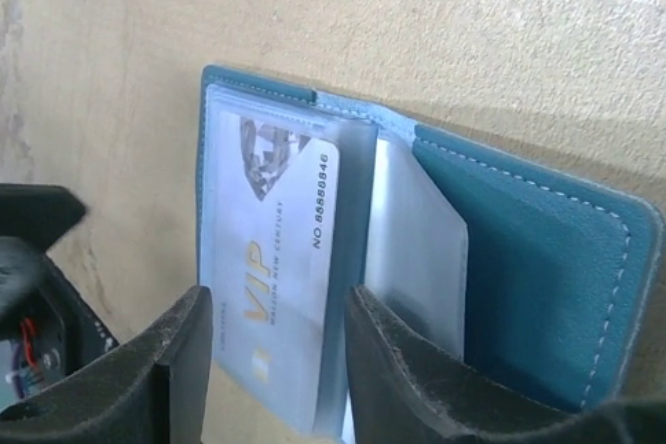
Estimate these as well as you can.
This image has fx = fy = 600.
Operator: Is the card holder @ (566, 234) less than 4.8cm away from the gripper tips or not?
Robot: no
